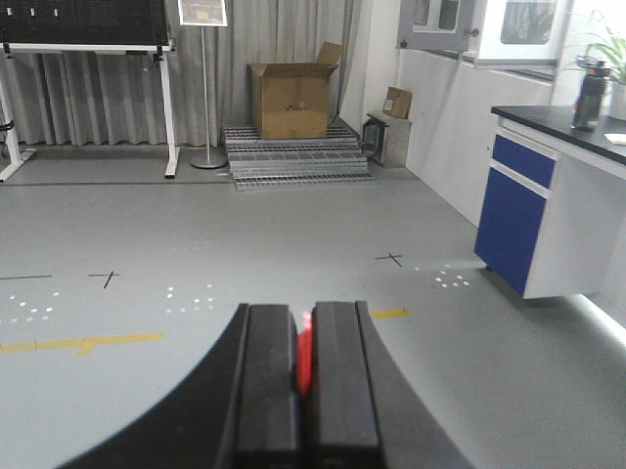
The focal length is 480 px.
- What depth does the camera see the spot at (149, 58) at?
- 3.43 m.
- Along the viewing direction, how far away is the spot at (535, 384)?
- 1.57 m.
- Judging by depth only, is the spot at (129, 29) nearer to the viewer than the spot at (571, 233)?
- No.
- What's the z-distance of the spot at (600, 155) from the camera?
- 1.45 m.
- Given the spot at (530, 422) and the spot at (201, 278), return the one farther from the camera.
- The spot at (201, 278).
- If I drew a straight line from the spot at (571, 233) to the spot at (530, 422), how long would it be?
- 0.72 m.
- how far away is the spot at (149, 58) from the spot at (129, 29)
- 0.59 m.
